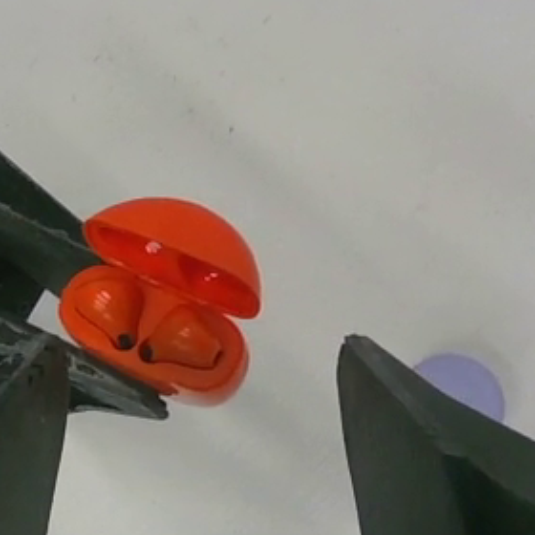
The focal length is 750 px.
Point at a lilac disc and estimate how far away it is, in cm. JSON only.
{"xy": [451, 373], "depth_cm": 36.3}
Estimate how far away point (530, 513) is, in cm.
6.4
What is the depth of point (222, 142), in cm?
48.4
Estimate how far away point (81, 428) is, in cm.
42.9
